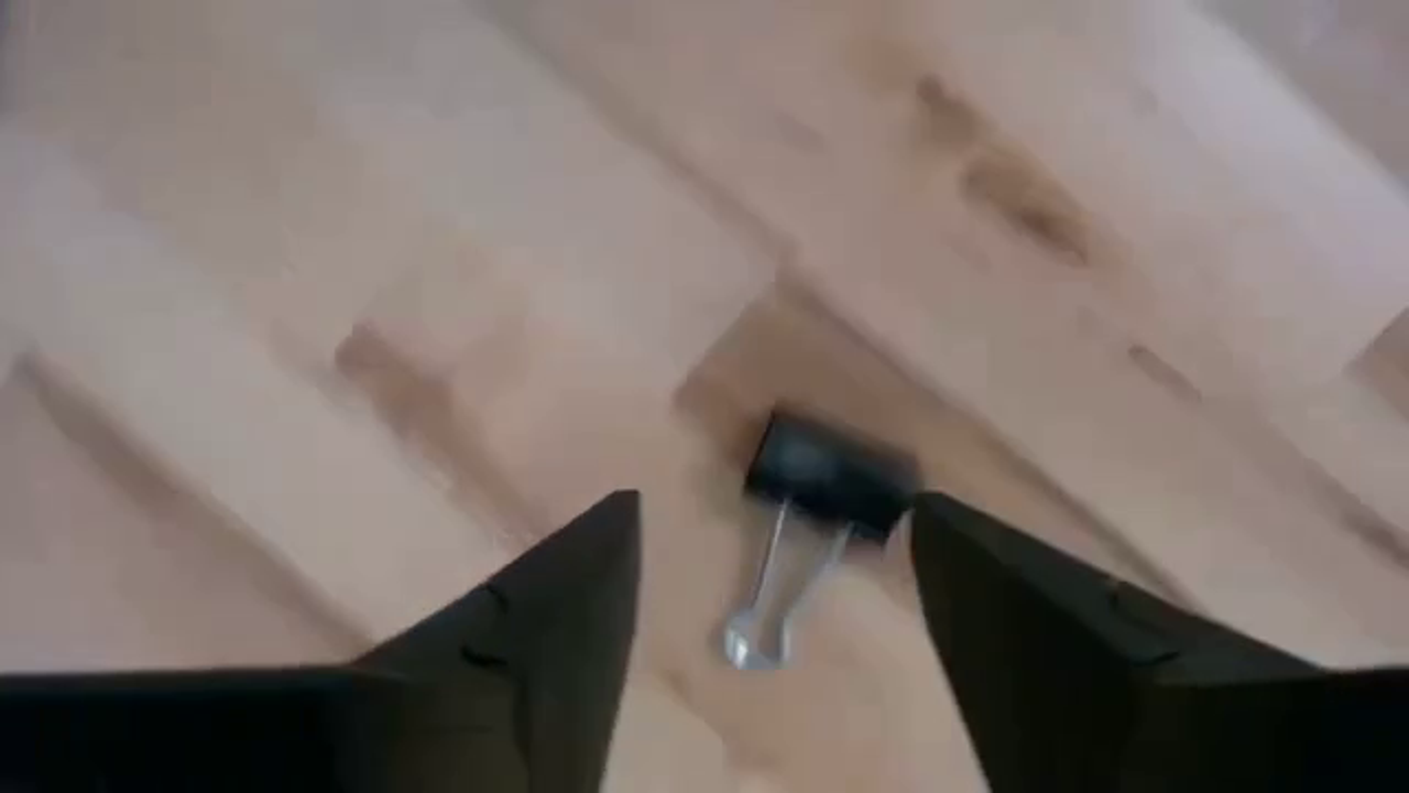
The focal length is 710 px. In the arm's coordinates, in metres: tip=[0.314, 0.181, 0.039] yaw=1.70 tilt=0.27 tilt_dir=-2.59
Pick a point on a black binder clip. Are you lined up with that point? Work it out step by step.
Black binder clip: pixel (826, 479)
Where the gripper would land: (789, 463)
Gap right in the image ≈ 0.008 m
Gap up in the image ≈ -0.004 m
Image right, in the arm's axes = (cos(yaw), sin(yaw)) = (cos(1.70), sin(1.70)) = (-0.129, 0.992)
Image up, in the arm's axes = (-sin(yaw), cos(yaw)) = (-0.992, -0.129)
Move = gap right × image right + gap up × image up = 0.008 × (-0.129, 0.992) + (-0.004) × (-0.992, -0.129) = (0.003, 0.008) m
Goal = tip + move = (0.314, 0.181) + (0.003, 0.008) = (0.317, 0.189) m
Distance to move = √(0.003² + 0.008²) = 0.009 m
Lined up (within 0.02 m)? 0.009 < 0.02, so yes
